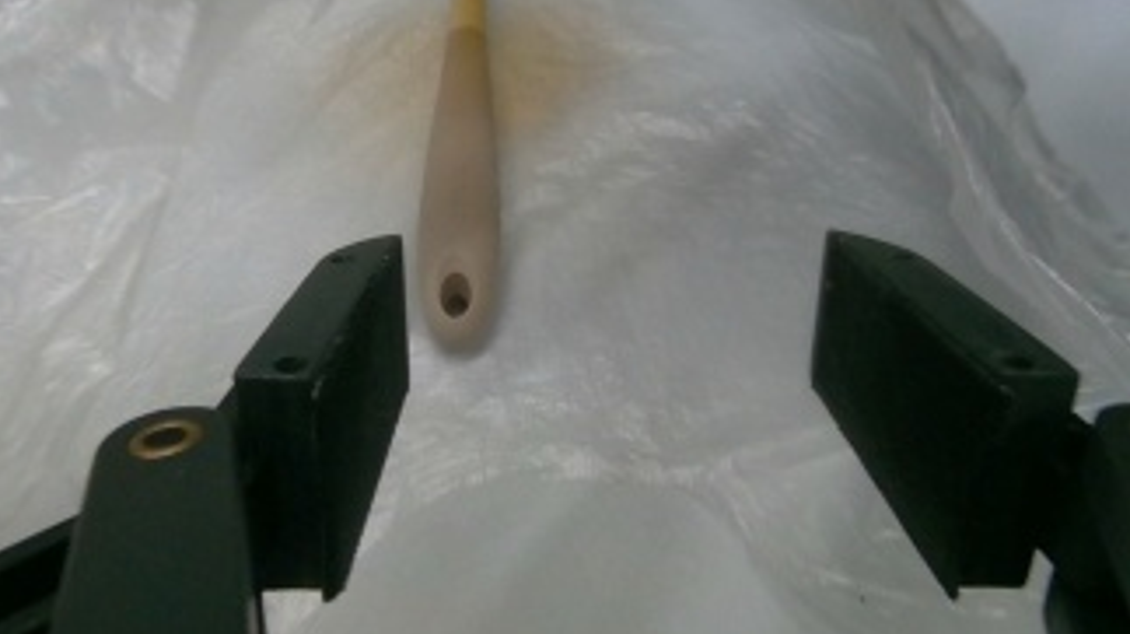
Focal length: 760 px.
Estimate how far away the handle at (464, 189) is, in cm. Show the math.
Actual size ≈ 2.2 cm
Opposite edges: (425, 189), (498, 189)
Size in the image = 498 - 425 = 73 px
Depth = focal length * actual size / size in the image = 760 * 2.2 / 73 = 22.9 cm
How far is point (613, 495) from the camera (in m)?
0.170
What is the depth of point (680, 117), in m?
0.265
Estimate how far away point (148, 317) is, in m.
0.201
